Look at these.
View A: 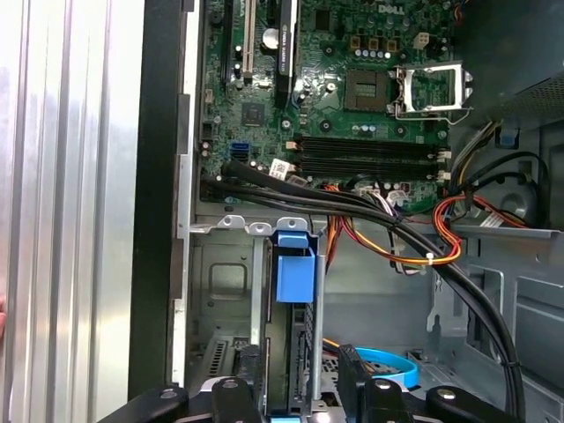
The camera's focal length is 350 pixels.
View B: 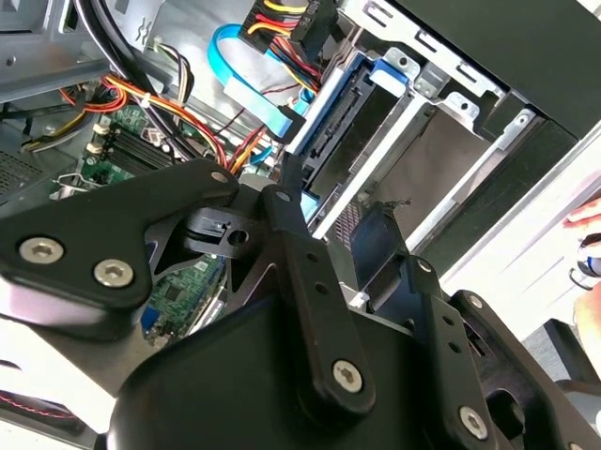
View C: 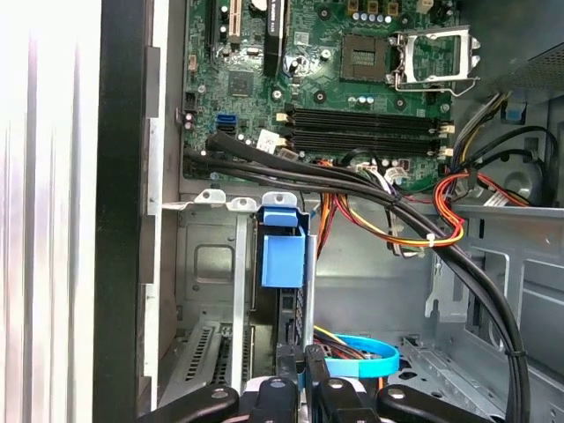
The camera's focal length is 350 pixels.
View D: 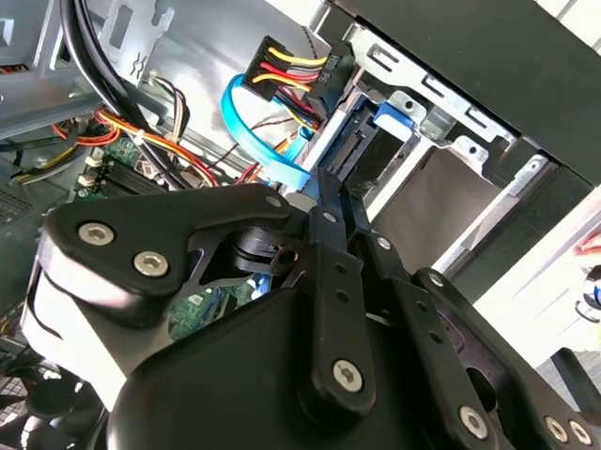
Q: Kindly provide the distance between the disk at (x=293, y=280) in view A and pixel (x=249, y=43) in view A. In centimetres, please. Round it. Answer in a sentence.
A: I get 24 centimeters.
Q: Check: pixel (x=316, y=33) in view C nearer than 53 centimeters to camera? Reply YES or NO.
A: YES.
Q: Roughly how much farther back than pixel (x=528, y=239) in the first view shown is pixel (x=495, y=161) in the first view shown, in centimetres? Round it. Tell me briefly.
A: Around 9 centimeters deeper.
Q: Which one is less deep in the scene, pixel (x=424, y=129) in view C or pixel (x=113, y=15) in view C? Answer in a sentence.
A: I'd say pixel (x=113, y=15) in view C.
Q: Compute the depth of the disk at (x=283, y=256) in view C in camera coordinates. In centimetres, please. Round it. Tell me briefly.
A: Roughly 18 centimeters from the viewpoint.
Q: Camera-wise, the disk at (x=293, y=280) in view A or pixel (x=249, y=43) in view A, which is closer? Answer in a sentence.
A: The disk at (x=293, y=280) in view A sits closer.
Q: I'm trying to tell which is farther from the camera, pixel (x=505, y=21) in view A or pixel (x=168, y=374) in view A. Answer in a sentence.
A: That would be pixel (x=505, y=21) in view A.
